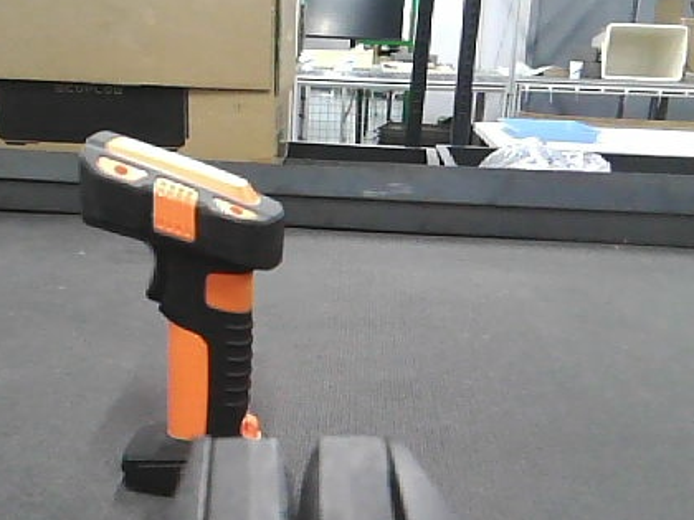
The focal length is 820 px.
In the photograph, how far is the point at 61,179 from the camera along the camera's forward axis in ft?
3.318

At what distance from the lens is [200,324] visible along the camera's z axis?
0.409 m

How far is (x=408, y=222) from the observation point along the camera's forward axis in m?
1.001

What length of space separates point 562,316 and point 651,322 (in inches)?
2.86

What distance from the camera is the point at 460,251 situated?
931 mm

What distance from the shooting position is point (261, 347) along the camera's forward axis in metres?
0.635

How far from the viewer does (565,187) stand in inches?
38.63

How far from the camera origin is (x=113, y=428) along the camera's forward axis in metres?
0.495

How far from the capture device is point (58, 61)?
0.990m

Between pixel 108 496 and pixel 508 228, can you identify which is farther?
pixel 508 228

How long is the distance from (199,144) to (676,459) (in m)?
0.703

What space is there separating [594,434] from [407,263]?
38.5 centimetres

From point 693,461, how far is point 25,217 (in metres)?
0.803

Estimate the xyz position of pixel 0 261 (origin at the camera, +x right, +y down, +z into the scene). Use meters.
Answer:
(-0.352, 0.002, 0.823)

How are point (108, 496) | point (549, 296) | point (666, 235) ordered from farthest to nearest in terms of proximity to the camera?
point (666, 235)
point (549, 296)
point (108, 496)

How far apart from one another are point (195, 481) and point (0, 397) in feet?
1.574

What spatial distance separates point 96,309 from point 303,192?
36.7 cm

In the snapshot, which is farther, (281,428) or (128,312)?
(128,312)

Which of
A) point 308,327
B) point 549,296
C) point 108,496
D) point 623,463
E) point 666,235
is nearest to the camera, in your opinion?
point 108,496

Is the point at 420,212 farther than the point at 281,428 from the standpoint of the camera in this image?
Yes

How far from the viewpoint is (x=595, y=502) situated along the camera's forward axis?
1.465ft

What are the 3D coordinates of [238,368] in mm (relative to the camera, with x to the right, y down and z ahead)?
(-56, 57, 421)

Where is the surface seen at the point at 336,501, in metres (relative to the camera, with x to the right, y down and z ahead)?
(-0.001, 0.029, 0.099)
